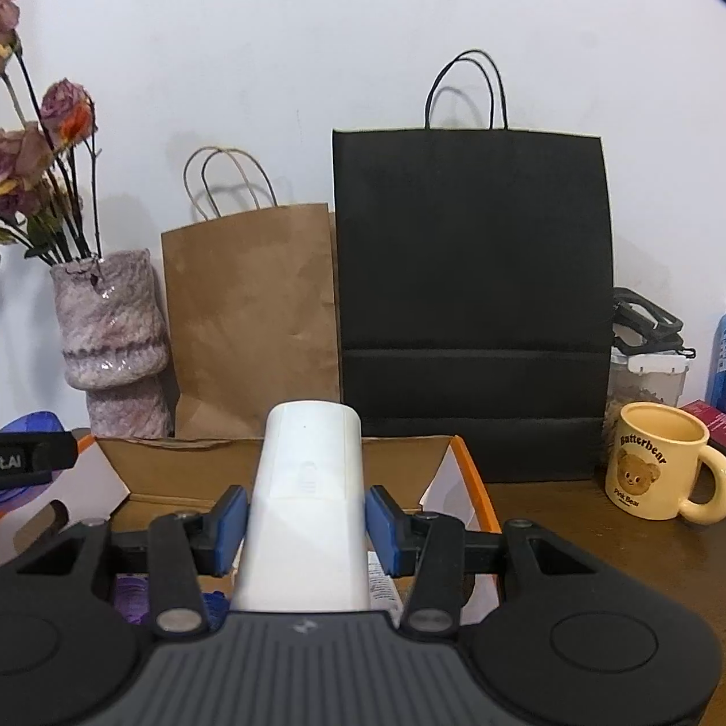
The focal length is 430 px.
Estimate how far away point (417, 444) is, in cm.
32.7
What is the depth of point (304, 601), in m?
0.09
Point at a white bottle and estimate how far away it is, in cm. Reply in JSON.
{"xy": [304, 553], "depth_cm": 10.3}
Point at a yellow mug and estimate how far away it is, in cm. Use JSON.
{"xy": [660, 450], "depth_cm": 25.7}
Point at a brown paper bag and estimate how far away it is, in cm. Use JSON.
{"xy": [249, 281], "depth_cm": 43.0}
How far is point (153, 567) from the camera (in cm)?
7.1
